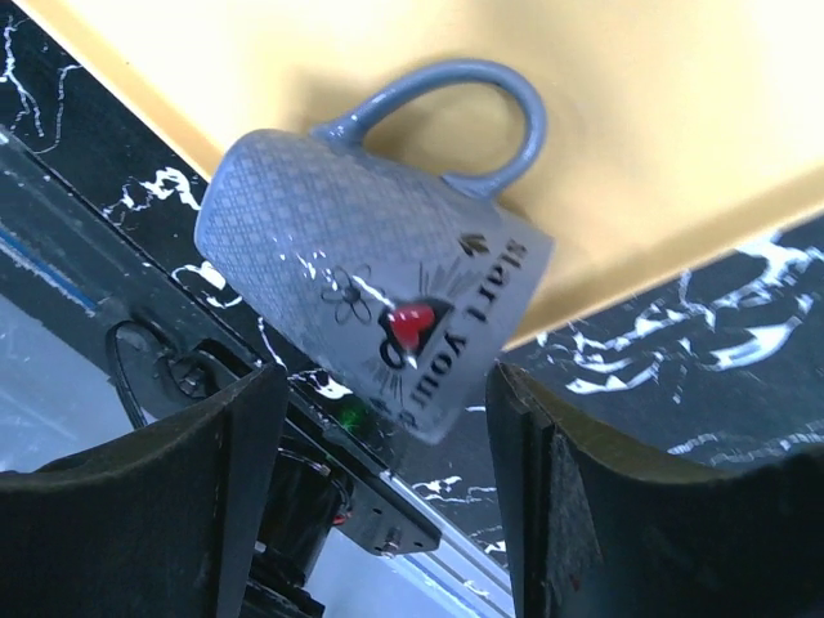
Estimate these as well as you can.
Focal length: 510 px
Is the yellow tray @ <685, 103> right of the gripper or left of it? right
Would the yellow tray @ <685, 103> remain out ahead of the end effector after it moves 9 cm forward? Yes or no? no
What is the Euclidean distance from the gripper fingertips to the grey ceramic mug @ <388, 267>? 1.6 in
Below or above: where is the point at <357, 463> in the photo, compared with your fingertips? below
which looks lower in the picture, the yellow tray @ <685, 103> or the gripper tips the gripper tips
